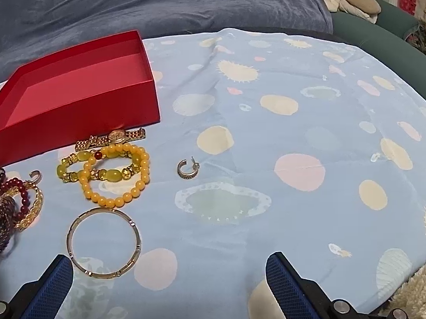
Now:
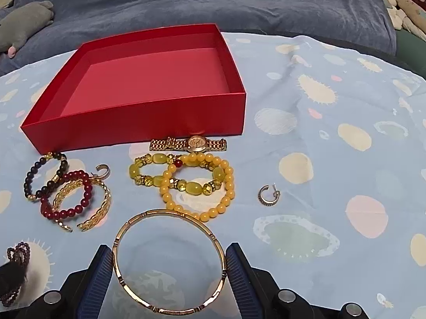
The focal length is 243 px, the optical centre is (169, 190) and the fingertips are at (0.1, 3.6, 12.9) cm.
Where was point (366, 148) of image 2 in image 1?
[292, 112]
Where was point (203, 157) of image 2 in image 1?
[121, 147]
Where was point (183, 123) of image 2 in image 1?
[102, 120]
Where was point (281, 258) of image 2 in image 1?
[206, 223]
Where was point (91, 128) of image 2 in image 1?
[21, 139]
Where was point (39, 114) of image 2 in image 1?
out of view
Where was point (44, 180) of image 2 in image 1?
out of view
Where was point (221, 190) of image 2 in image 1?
[139, 173]
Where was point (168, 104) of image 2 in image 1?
[85, 103]
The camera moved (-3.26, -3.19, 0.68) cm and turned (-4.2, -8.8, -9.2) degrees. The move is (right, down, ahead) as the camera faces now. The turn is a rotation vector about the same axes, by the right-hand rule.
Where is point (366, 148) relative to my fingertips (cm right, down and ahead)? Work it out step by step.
Match in image 1: (292, 112)
Lens distortion: too large to triangulate
Estimated depth ≈ 20.1 cm
Right of the camera ≈ 22.0 cm
Down from the camera ≈ -4.7 cm
Offset = (right, down, depth) - fingertips = (22.0, -4.7, 20.1) - (0.1, 3.6, 12.9) = (21.9, -8.3, 7.2) cm
Between the fingers? no
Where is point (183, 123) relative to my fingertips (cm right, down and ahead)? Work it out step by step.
Match in image 1: (102, 120)
Lens distortion: too large to triangulate
Estimated depth ≈ 22.8 cm
Right of the camera ≈ 1.3 cm
Down from the camera ≈ -6.5 cm
Offset = (right, down, depth) - fingertips = (1.3, -6.5, 22.8) - (0.1, 3.6, 12.9) = (1.2, -10.1, 9.9) cm
Between the fingers? no
